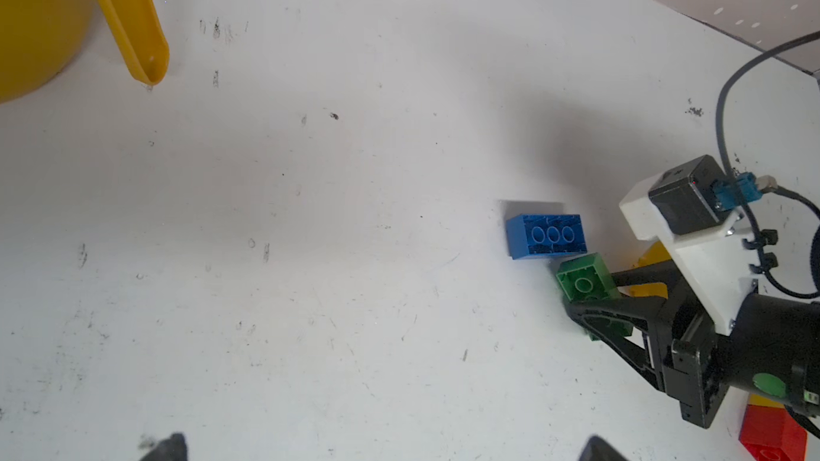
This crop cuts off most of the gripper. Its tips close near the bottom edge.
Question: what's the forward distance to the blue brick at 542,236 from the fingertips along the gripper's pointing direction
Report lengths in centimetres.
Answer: 22.1 centimetres

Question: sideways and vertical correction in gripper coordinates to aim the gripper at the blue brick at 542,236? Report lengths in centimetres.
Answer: 13.1 centimetres right; 6.1 centimetres down

